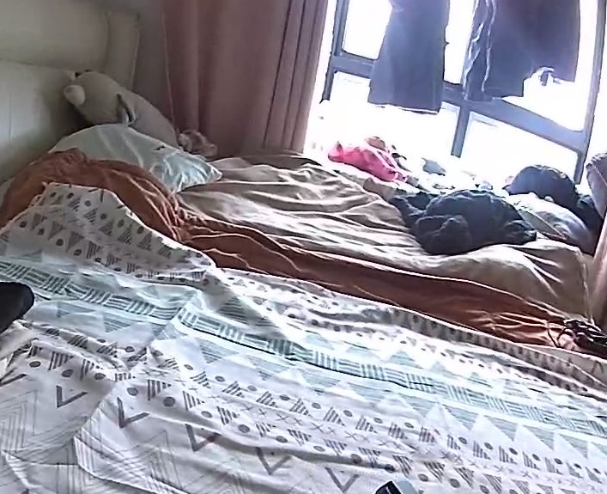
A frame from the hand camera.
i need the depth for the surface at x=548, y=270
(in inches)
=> 58.9
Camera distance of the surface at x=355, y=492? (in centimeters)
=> 49.9
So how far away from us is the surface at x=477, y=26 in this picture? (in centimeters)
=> 233.8
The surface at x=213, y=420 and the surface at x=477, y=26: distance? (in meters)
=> 2.401
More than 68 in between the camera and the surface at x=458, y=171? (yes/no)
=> yes
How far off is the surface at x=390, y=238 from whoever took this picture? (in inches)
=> 62.5
